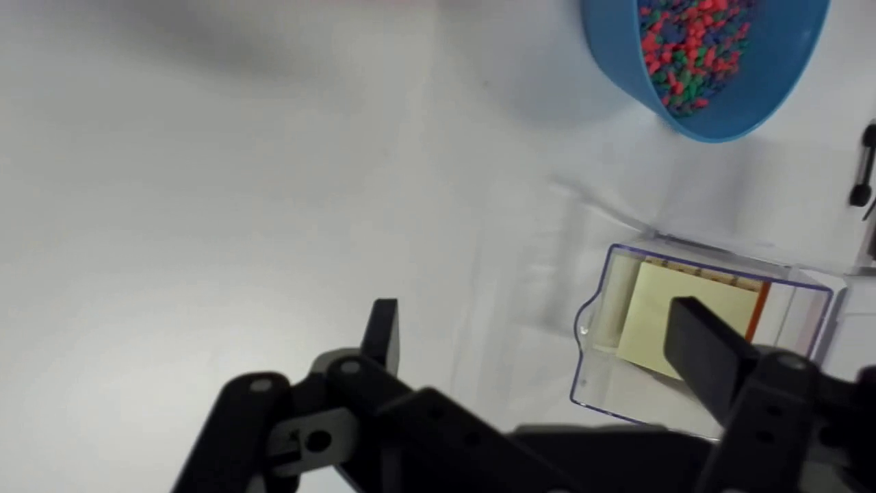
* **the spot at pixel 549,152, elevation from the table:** 0.0 centimetres
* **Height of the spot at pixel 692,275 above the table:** 4.6 centimetres
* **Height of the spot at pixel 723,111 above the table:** 4.5 centimetres
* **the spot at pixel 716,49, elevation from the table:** 3.8 centimetres
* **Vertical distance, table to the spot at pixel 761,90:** 5.1 centimetres
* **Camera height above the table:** 25.0 centimetres
